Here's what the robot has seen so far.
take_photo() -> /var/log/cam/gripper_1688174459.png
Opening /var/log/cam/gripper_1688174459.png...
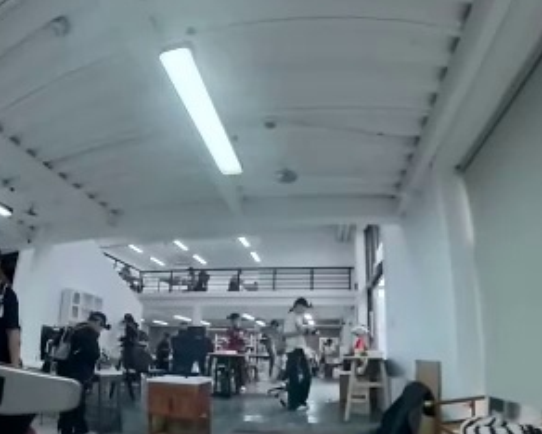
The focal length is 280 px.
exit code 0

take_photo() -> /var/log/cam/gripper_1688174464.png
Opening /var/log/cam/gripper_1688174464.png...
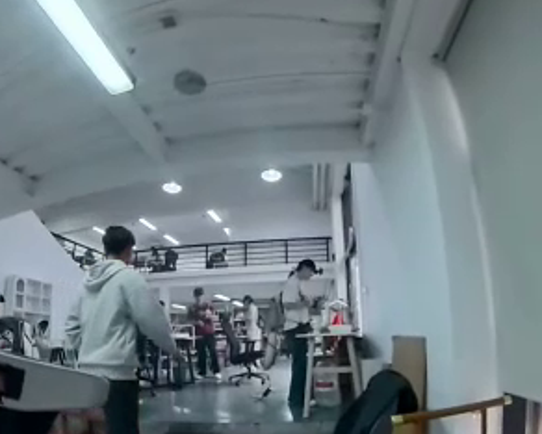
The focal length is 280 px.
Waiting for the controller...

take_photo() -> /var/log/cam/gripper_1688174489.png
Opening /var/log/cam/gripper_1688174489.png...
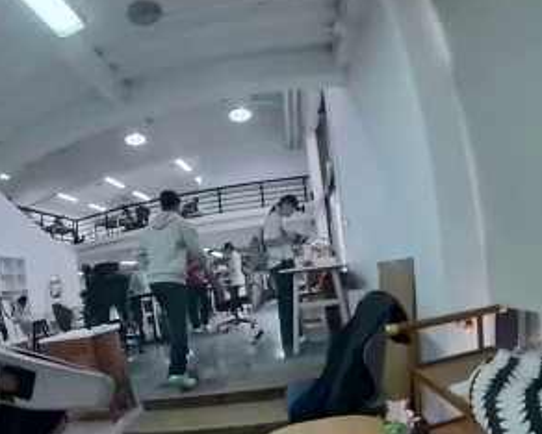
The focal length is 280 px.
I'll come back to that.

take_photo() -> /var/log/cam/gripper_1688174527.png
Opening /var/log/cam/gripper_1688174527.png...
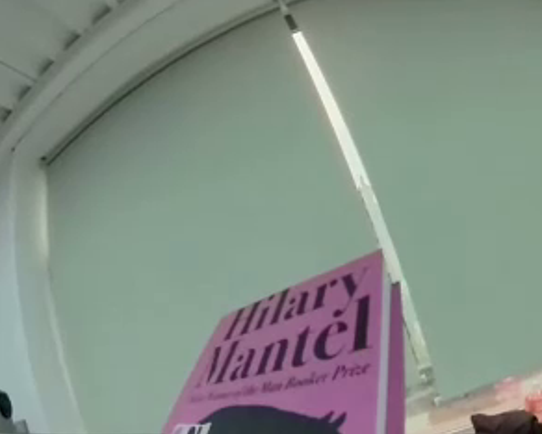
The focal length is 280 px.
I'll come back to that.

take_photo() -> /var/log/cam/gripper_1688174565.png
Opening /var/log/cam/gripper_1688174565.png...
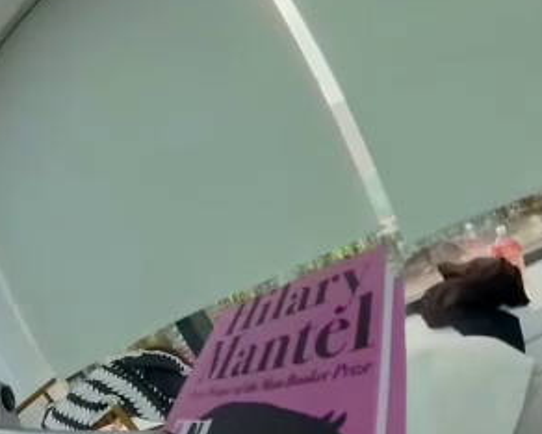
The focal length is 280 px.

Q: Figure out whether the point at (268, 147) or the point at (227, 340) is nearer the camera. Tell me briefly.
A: I'd say the point at (227, 340).
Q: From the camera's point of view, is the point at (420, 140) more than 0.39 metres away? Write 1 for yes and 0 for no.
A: 1
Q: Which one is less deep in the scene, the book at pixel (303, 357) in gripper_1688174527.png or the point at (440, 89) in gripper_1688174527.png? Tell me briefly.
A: Should be the book at pixel (303, 357) in gripper_1688174527.png.
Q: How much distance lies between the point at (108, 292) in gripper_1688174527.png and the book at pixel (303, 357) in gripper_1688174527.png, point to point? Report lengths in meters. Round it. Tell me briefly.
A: About 1.4 metres apart.
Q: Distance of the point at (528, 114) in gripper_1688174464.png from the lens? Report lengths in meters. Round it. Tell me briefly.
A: 0.8 metres or so.
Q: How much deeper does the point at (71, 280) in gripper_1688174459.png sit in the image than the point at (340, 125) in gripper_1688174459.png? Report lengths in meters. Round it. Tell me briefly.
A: By about 2.5 metres.
